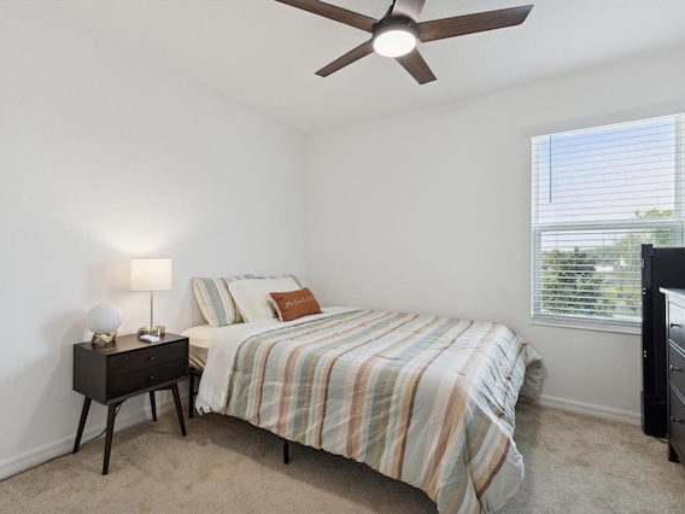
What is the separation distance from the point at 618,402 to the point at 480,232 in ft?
5.23

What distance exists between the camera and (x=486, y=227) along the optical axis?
3.13 meters

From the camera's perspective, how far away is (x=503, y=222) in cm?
306

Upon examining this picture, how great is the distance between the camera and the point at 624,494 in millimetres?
1792

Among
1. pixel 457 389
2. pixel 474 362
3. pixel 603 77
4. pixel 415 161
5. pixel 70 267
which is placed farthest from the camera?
pixel 415 161

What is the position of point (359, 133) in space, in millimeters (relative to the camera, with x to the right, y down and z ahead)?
(185, -1308, 3820)

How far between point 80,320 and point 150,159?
3.96ft

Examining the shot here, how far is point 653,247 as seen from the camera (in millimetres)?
2291

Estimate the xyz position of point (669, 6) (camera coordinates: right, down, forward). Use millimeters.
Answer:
(1848, -1412, 2037)

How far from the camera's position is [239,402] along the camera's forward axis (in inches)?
87.3

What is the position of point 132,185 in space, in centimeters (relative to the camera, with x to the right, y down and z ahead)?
(-149, -51, 256)

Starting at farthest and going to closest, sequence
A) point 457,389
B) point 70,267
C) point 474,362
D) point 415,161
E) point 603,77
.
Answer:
point 415,161 > point 603,77 > point 70,267 > point 474,362 > point 457,389

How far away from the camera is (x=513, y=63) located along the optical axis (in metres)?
2.62

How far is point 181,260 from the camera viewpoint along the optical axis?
114 inches

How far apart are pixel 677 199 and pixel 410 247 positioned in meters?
1.96

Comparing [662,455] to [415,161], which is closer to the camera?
[662,455]

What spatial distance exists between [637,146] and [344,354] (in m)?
2.57

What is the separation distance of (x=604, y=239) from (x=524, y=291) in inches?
26.9

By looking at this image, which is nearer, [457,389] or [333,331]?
[457,389]

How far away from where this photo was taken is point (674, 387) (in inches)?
76.6

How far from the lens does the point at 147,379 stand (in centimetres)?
217

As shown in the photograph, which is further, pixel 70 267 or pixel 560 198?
pixel 560 198

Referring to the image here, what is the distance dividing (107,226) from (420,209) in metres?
2.55
